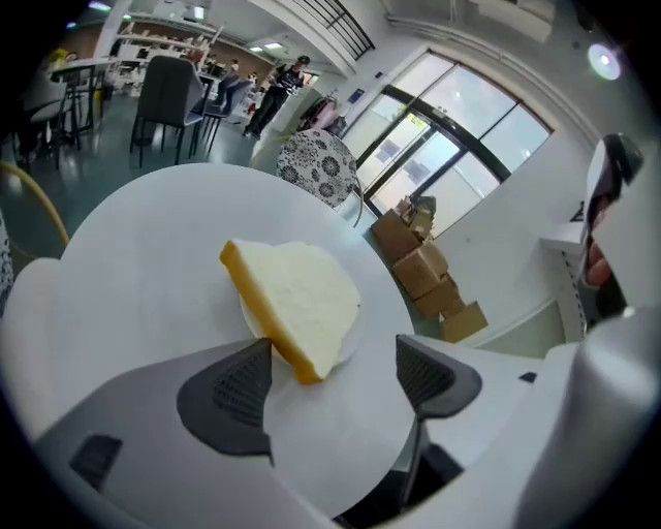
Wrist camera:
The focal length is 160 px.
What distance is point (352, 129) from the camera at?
3.06 m
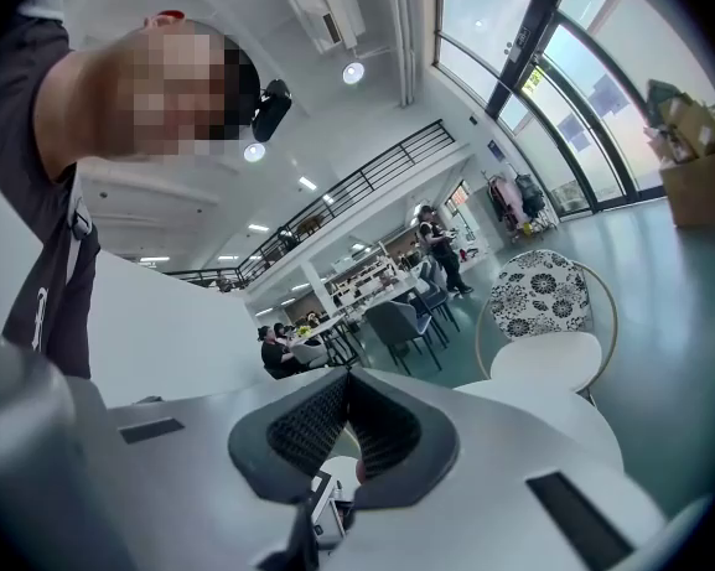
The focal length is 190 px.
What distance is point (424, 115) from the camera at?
3.63 m
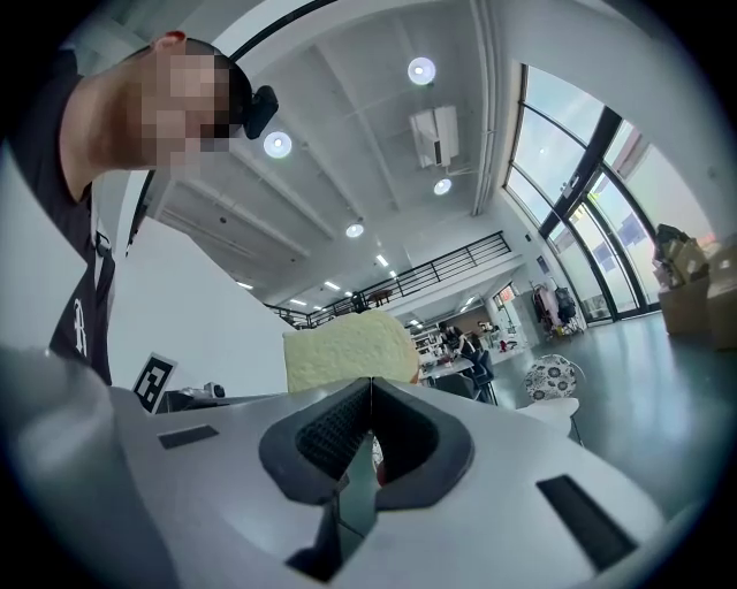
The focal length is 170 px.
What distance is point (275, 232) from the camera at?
5.22 m
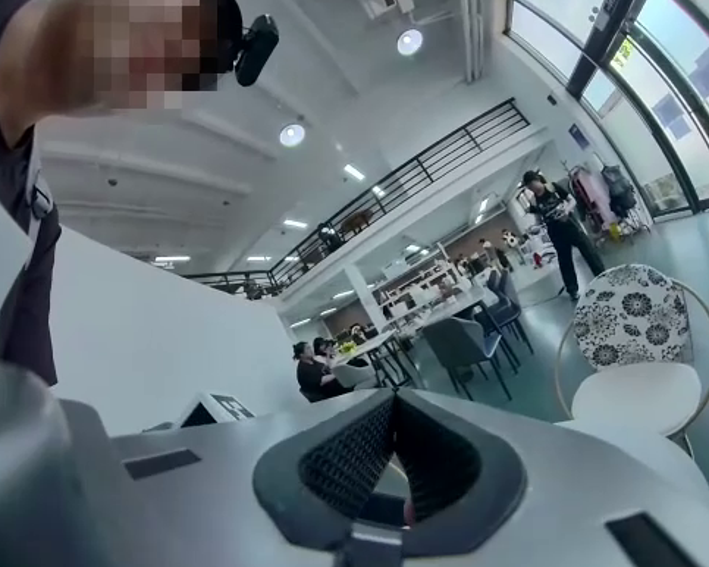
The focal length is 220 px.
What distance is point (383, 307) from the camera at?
4.87 m
